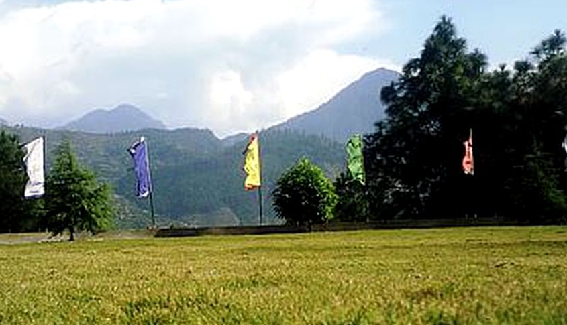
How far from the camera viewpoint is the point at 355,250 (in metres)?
30.5

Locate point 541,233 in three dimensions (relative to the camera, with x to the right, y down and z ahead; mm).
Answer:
(14328, 3936, 44361)

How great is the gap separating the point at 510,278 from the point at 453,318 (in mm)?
5185

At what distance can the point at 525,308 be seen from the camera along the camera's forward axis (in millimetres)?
8562

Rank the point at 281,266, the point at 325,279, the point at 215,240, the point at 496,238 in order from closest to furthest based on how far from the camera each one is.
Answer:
the point at 325,279 < the point at 281,266 < the point at 496,238 < the point at 215,240

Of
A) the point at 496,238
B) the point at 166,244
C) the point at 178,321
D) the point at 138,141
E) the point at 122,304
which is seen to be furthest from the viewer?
the point at 138,141

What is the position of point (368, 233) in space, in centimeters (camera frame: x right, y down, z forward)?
(701, 588, 6507)

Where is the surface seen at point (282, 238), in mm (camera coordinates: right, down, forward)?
(-148, 6336, 65239)

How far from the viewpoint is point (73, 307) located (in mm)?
10208

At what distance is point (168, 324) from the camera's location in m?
8.42

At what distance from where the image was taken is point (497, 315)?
816 centimetres

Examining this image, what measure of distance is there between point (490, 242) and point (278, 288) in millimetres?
23232

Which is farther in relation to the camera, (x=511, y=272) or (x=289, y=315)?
(x=511, y=272)

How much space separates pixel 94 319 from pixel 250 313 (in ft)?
5.99

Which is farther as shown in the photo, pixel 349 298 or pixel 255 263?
pixel 255 263

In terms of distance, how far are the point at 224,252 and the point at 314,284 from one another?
67.8 ft

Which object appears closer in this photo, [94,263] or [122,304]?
[122,304]

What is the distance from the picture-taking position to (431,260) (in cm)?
2031

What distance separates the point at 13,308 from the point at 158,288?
2.76 metres

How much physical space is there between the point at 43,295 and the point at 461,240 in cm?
2912

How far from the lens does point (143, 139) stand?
7127 cm

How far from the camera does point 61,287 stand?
1368 cm

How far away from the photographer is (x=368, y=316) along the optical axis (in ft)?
27.5
